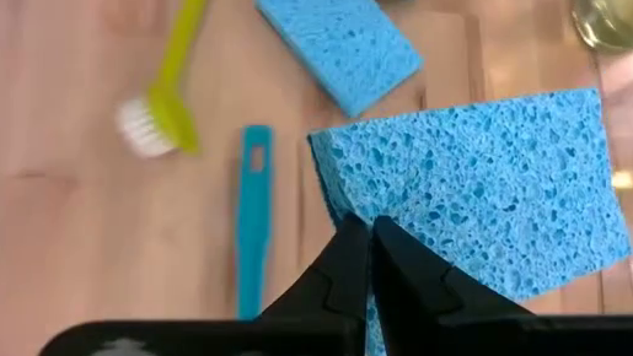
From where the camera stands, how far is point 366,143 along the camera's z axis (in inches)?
4.47

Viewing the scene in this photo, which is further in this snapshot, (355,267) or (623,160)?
(623,160)

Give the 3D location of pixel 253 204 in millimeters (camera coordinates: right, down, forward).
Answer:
(-37, 15, 239)

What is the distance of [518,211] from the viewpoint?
12.3cm

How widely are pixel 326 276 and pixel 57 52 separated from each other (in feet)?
0.858

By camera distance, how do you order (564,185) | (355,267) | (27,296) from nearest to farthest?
(355,267) → (564,185) → (27,296)

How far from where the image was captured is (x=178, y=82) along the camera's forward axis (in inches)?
9.98

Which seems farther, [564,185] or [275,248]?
[275,248]

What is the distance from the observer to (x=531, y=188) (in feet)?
0.413

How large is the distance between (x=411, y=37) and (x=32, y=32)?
0.243 m

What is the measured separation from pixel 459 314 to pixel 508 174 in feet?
0.262

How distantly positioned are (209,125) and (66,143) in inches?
3.29

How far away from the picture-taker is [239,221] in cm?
23.7

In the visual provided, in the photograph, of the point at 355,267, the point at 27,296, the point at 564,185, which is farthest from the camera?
the point at 27,296

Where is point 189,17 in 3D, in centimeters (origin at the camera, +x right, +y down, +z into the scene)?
(-7.8, -9.9, 24.8)

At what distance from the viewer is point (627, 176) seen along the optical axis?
27.4cm

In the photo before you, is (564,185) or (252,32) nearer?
(564,185)

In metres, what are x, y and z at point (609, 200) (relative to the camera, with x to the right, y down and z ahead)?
(0.102, 0.008, 0.133)

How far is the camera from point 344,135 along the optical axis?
11.3 centimetres

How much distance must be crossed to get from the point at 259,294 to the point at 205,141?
0.099m

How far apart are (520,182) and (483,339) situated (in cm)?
9.4

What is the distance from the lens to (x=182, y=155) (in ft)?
0.822

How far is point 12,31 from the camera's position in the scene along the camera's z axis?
252mm
